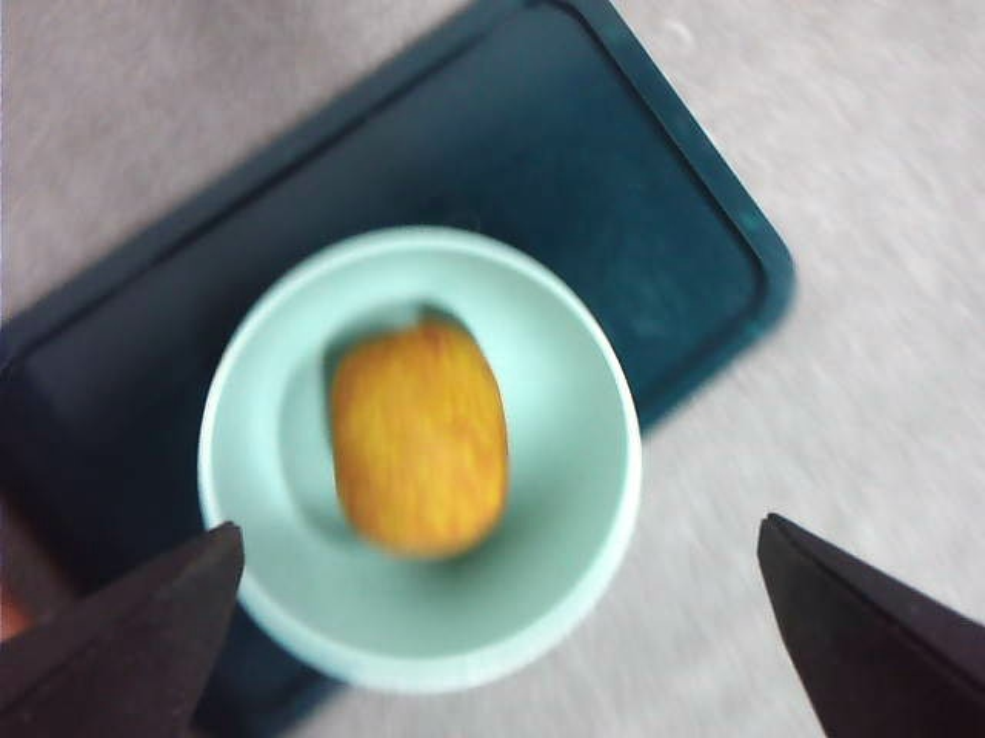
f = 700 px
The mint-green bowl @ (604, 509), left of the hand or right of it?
Pretty sure it's right.
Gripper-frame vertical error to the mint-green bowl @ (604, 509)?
For the arm to point straight at the mint-green bowl @ (604, 509), its up/down shift in the gripper's frame is 4.4 centimeters down.
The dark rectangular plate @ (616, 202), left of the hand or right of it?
Pretty sure it's right.
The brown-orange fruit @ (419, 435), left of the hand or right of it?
Pretty sure it's left.
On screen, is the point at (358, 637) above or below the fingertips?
The point at (358, 637) appears below the fingertips in the picture.
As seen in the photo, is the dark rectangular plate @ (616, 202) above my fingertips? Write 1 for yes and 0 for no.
1.
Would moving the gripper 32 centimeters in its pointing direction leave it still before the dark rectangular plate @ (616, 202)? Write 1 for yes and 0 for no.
0
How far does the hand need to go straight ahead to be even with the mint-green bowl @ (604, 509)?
Around 7.9 centimeters to go.
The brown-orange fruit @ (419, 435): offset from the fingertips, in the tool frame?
The gripper should go 2.6 centimeters left, 2.0 centimeters down and 8.3 centimeters forward.
